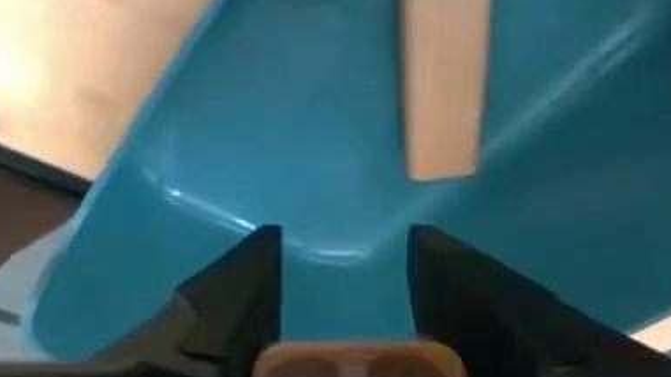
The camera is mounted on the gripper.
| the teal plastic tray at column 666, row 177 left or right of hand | Right. |
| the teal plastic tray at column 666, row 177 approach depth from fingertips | 4.8 centimetres. |
